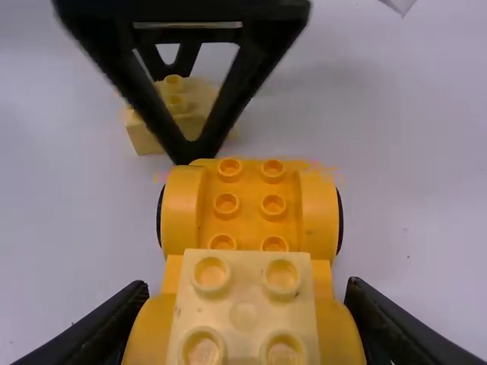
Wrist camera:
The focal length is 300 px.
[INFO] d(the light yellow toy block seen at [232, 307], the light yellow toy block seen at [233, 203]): 4.2cm.
